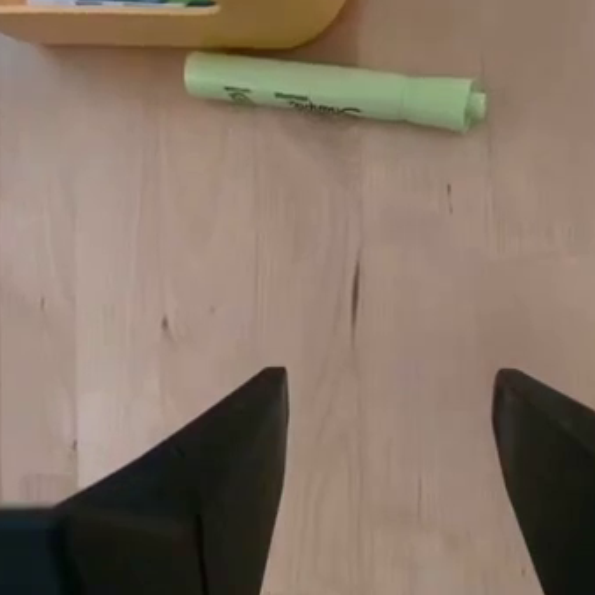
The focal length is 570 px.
Operator: width of the light green marker at pixel (443, 102) in mm? Roughly is fine. Just the number.
Robot: 17
Operator: What's the span of the light green marker at pixel (443, 102) along its longest direction in mm? Roughly is fine. Just the number.
Robot: 122
Operator: Give an estimate of the distance between the light green marker at pixel (443, 102) and the yellow bin at pixel (264, 21). Use mm. Roughly is fine. Just the number.
Robot: 69
